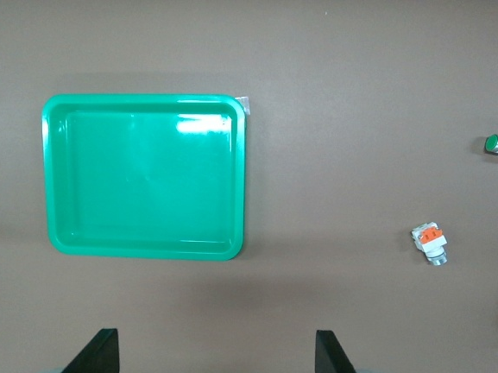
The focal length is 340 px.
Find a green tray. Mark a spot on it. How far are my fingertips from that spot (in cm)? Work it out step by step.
Where the fingertips would meet: pixel (218, 337), depth ≈ 16.4 cm
Green tray: pixel (145, 168), depth ≈ 56.4 cm
Forward = object depth − fingertip depth = 56.4 − 16.4 = 40.0 cm
Right of the fingertips ≈ -14.8 cm
Down from the fingertips ≈ -13.3 cm
Straight-line distance = √(forward² + right² + down²) = √(40.0² + (-14.8)² + (-13.3)²) = 44.7 cm
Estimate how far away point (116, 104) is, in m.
0.535
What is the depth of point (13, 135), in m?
0.576
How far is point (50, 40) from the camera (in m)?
0.549
